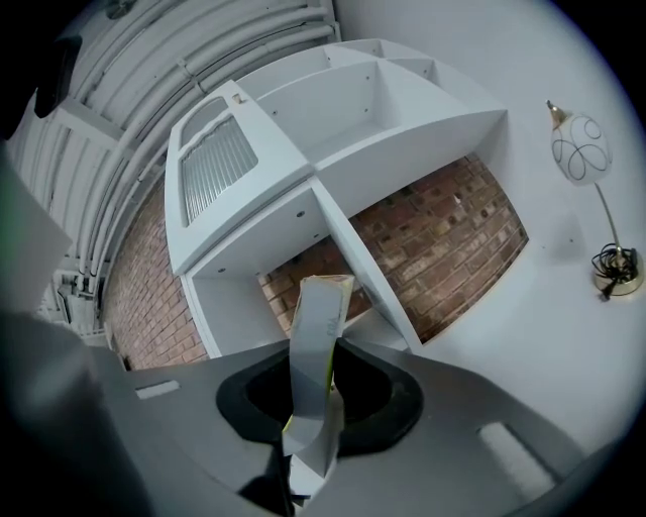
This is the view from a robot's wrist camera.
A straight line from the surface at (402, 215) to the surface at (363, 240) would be 16 cm long.
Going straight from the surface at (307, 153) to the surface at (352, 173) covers 34 cm.
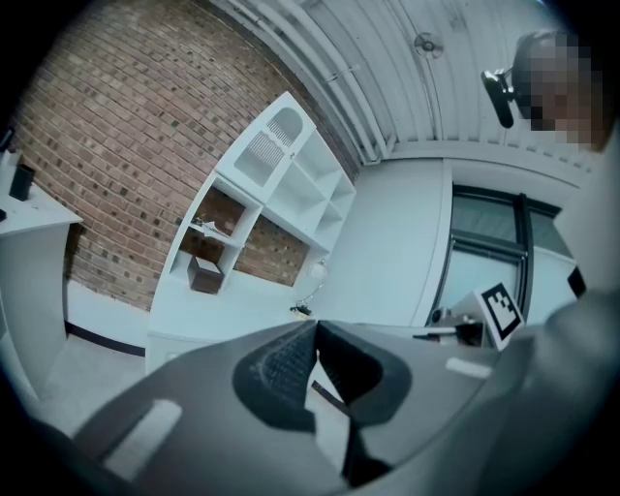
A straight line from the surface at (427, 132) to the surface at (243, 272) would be 241 cm long.
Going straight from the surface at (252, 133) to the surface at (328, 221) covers 91 cm.
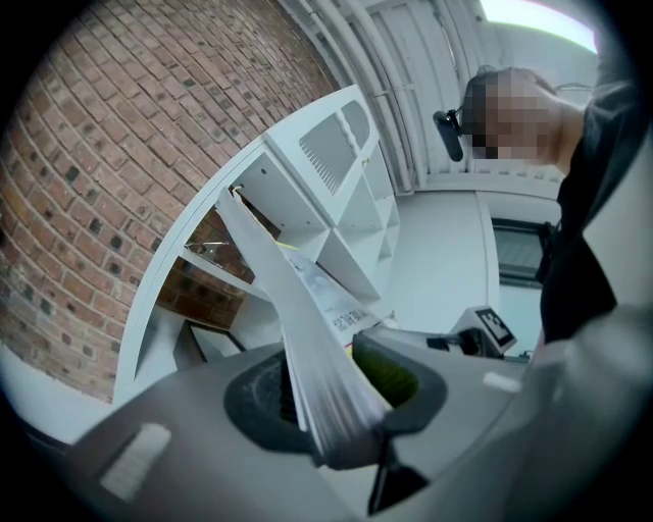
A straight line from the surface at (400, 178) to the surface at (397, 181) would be 5 cm long.
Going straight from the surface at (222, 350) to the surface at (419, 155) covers 179 cm.
